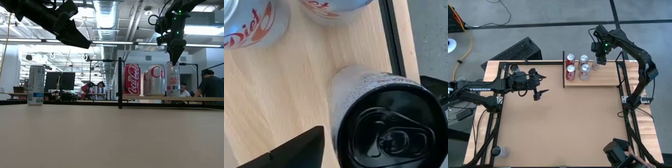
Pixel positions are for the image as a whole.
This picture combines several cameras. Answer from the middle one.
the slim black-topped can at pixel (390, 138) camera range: 9 cm
